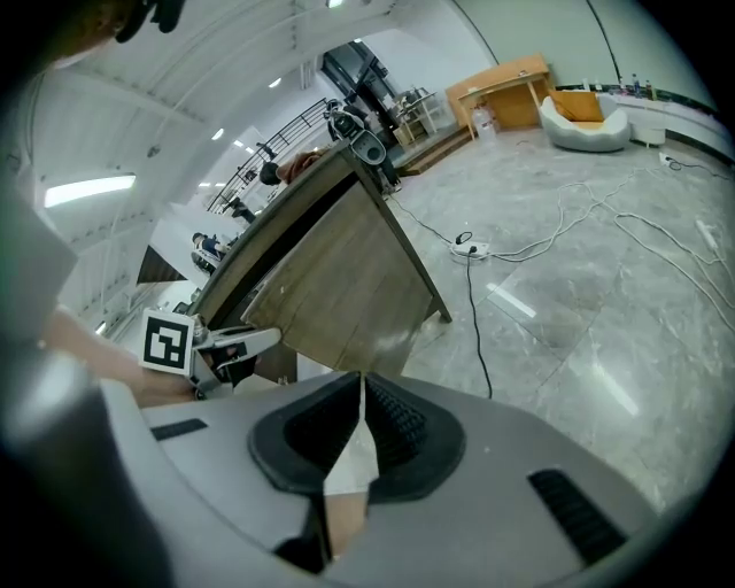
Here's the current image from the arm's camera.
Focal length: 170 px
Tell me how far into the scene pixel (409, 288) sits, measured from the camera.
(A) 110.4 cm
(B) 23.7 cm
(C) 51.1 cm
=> C
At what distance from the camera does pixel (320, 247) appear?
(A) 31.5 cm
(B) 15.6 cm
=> A
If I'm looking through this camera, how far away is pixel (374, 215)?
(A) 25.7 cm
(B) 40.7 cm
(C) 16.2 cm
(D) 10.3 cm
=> B
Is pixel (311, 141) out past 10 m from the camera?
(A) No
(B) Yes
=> A
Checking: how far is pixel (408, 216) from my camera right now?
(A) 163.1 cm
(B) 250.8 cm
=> A
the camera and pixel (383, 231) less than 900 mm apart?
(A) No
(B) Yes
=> B
